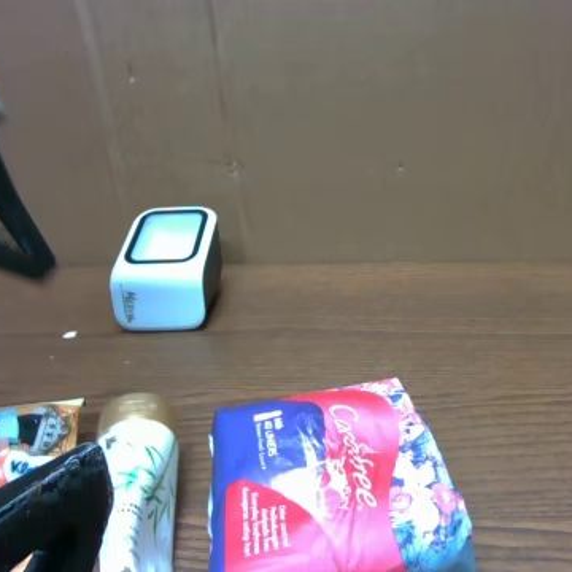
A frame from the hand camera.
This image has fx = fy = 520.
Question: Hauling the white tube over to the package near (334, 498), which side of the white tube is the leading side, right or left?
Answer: right

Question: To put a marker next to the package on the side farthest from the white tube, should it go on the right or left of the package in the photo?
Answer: right

